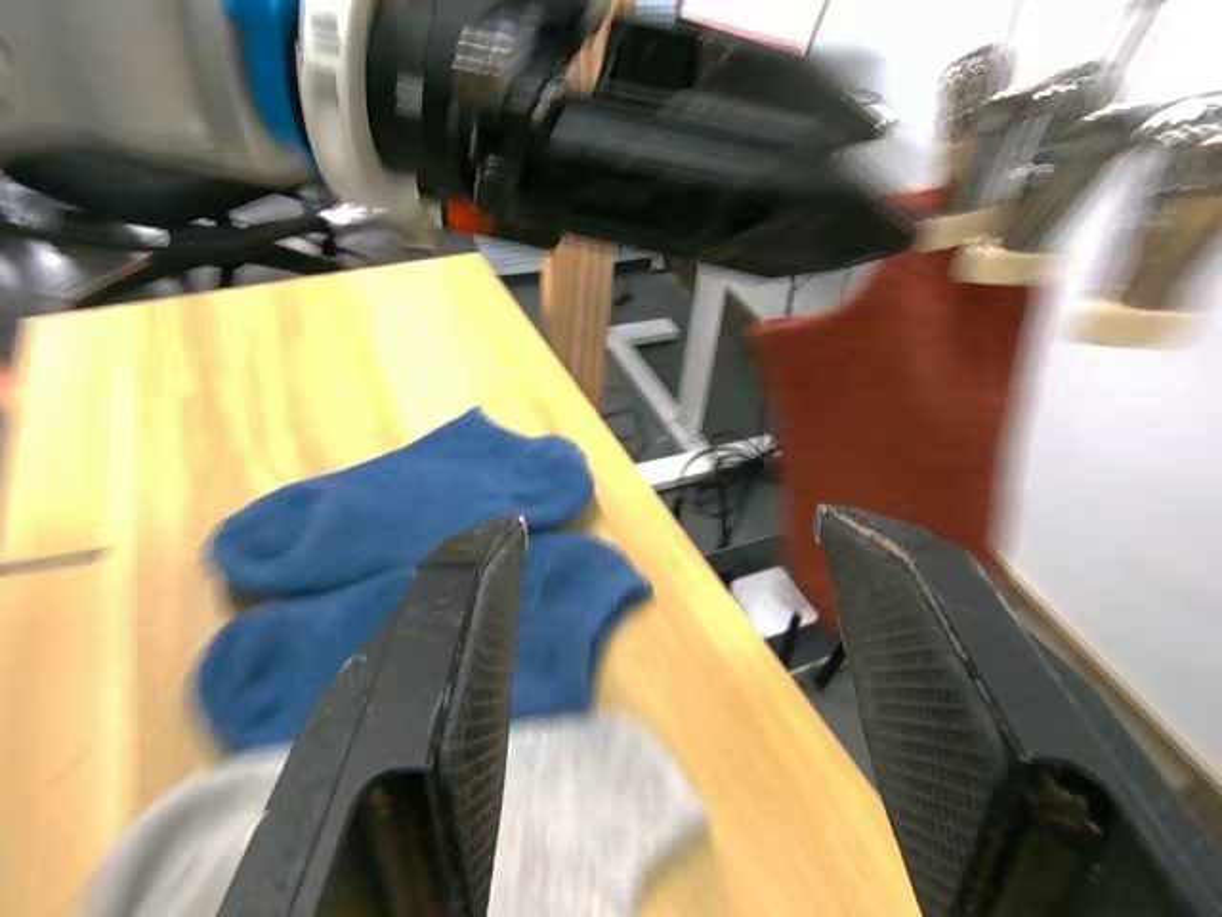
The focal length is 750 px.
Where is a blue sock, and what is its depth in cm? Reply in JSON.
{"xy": [346, 526], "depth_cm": 35.4}
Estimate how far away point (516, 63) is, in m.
0.139
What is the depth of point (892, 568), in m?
0.080
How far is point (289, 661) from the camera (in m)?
0.307
